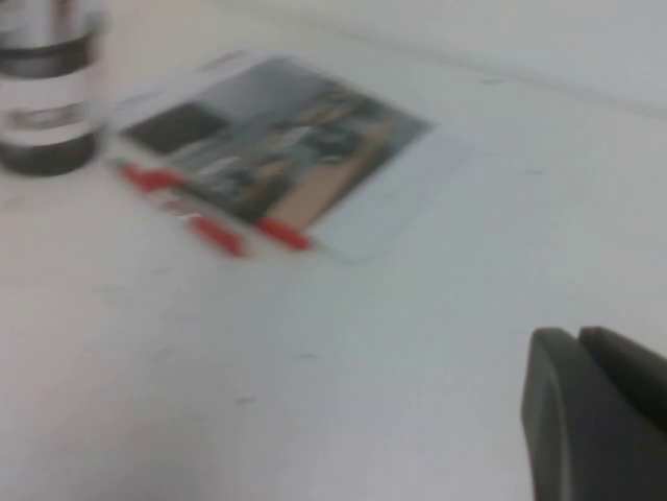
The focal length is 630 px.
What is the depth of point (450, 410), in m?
0.38
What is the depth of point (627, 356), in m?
0.10
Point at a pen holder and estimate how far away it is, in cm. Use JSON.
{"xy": [52, 117], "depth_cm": 45.8}
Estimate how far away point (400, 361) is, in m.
0.40
